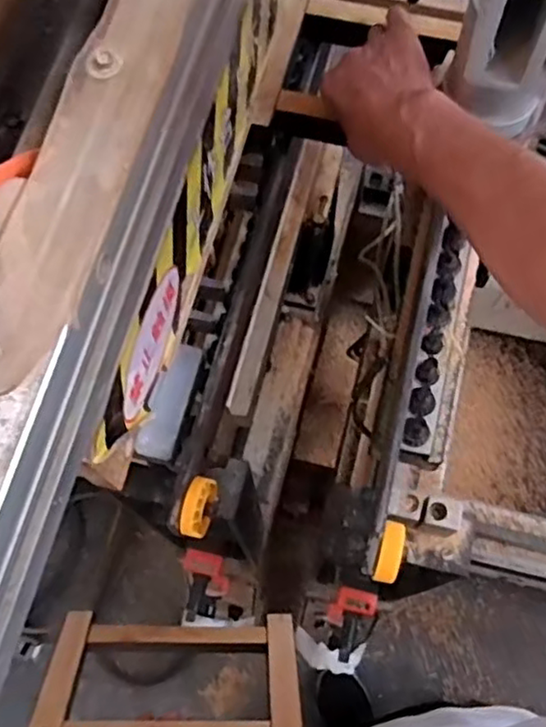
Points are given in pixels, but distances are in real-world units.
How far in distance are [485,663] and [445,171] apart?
50.95 inches

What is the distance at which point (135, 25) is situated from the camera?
351 mm

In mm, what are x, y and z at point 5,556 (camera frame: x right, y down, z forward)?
(-116, 85, 282)

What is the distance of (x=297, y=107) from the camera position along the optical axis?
0.624 m

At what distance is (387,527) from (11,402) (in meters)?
0.324

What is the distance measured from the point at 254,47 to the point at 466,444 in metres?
1.232

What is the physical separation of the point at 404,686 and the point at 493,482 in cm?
51.7

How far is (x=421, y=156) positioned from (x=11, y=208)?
0.888 ft

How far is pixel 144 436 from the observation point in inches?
20.91

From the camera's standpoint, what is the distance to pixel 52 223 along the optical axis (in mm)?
303

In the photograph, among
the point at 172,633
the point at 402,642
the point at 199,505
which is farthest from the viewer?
the point at 402,642

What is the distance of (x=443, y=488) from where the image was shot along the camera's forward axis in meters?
1.486

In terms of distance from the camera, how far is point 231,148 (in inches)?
20.20

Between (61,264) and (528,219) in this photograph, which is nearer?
(61,264)

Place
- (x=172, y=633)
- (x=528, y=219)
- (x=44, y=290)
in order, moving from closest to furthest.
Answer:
1. (x=44, y=290)
2. (x=528, y=219)
3. (x=172, y=633)

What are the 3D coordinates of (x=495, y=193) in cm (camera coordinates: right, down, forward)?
(13.0, -9.8, 38.9)

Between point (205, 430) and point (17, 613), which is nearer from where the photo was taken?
point (17, 613)

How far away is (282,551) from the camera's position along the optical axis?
4.683 feet

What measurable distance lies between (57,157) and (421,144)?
24.6 centimetres

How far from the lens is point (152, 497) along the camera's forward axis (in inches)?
23.42

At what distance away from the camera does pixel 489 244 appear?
398 millimetres

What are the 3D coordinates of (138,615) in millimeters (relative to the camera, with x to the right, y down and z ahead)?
(-312, 589, 1487)

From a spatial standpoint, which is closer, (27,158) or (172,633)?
(27,158)
